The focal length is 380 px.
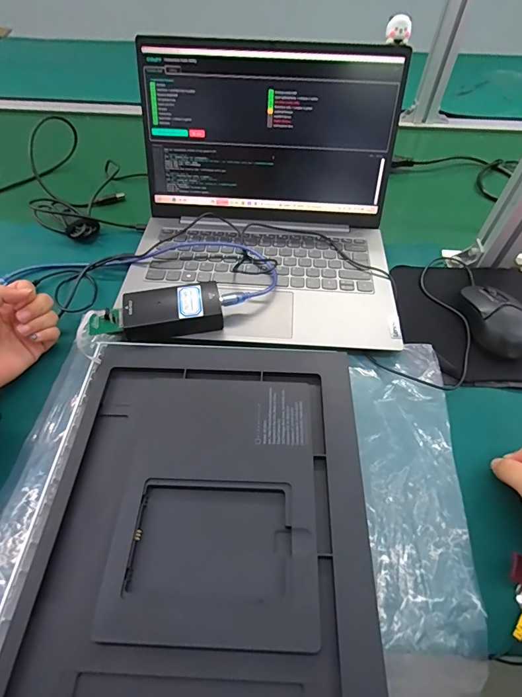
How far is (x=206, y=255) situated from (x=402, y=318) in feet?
0.830

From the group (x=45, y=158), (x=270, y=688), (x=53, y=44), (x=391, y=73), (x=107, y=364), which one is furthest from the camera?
(x=53, y=44)

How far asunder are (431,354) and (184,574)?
1.027 ft

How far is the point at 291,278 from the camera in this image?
46.9 centimetres

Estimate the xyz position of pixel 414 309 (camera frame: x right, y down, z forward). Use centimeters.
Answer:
(18.1, -4.6, 45.2)

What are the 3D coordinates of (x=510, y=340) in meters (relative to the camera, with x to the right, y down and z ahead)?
(0.274, -0.009, 0.422)

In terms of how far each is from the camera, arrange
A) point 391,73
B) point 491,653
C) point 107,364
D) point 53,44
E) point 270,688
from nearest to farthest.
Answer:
1. point 270,688
2. point 491,653
3. point 107,364
4. point 391,73
5. point 53,44

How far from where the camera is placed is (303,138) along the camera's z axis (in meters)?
0.495

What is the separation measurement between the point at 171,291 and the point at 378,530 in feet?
0.999

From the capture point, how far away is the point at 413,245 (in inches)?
21.12

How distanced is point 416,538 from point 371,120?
0.468 meters

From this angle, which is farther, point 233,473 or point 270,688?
point 233,473

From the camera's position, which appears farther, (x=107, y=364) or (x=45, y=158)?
(x=45, y=158)

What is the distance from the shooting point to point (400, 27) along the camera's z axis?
43.4cm

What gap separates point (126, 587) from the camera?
272mm

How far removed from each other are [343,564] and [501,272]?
419mm

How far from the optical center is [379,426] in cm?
36.9

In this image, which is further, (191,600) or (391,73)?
(391,73)

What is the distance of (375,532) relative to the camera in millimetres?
316

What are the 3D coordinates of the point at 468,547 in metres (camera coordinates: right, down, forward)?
(0.165, 0.159, 0.307)

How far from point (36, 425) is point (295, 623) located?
0.287m

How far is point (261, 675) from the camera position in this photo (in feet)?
0.810

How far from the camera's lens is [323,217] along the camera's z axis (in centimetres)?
53.9
